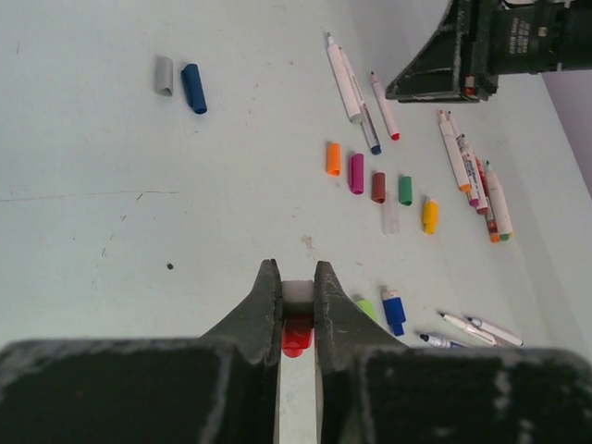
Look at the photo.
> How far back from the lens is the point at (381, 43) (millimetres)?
495mm
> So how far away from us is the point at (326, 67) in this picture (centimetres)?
42.6cm
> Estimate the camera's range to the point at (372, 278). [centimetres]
36.3cm
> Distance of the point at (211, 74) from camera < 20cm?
no
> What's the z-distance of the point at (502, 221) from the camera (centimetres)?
48.6cm
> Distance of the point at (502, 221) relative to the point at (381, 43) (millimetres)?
270mm
